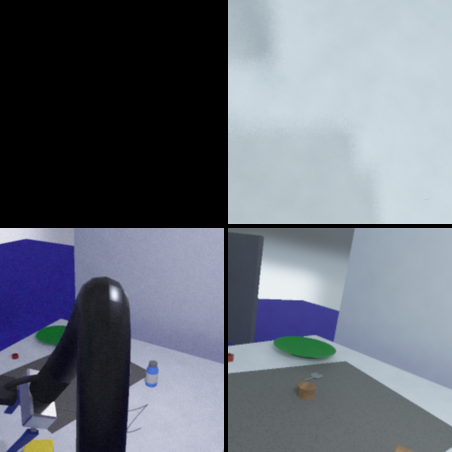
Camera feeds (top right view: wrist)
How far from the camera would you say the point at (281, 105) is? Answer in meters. Close to 0.308 m.
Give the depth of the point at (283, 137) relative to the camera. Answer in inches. Maybe 11.8 in.
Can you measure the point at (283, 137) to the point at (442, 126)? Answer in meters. Around 0.117 m.
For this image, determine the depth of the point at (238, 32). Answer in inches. Looks like 12.4 in.
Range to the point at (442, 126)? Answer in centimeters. About 35.9 cm from the camera.
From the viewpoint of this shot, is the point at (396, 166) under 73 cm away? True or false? true
